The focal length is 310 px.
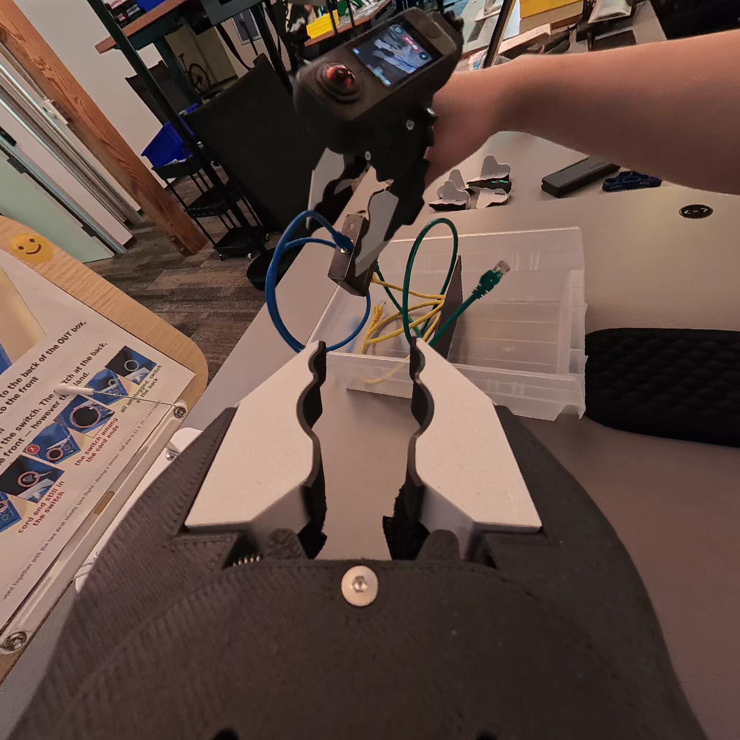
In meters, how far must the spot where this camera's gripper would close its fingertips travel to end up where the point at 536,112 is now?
0.263

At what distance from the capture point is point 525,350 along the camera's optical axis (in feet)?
1.303

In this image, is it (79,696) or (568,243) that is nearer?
(79,696)

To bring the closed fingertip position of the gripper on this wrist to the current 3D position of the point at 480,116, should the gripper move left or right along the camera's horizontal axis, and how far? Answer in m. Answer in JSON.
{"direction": "right", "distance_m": 0.091}

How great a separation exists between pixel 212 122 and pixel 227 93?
0.114 meters

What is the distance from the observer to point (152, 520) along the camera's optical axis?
6.4 cm

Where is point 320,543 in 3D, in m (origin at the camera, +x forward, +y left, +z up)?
(0.334, 0.054, -0.187)

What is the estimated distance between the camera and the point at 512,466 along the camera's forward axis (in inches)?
2.93

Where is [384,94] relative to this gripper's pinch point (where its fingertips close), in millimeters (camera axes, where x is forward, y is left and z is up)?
(25, -9, 143)

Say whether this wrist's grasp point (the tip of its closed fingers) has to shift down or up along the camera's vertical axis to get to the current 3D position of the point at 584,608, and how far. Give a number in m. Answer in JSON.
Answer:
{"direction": "down", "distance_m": 0.053}

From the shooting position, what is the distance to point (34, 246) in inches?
10.53

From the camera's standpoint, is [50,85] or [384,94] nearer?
[384,94]

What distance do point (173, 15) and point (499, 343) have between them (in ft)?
7.869

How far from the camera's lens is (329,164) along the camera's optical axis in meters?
0.281

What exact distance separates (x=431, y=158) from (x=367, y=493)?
1.106 ft

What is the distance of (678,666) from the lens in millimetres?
216

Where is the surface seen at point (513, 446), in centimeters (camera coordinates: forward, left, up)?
(7.9, -3.7, -2.0)

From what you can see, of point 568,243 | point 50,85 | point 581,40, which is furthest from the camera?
point 50,85

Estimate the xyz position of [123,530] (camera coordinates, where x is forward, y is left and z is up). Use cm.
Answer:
(6.2, 4.9, -3.2)

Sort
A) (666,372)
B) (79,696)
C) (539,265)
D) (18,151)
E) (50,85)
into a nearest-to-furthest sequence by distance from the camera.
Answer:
(79,696)
(666,372)
(539,265)
(50,85)
(18,151)

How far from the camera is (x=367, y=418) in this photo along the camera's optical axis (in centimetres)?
41.0

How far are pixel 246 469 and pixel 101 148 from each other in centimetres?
310.0

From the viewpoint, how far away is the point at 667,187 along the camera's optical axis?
49.1cm

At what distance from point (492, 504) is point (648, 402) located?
34.0 centimetres

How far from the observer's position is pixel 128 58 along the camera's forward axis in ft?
4.172

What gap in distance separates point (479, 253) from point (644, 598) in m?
0.428

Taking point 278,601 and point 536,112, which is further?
point 536,112
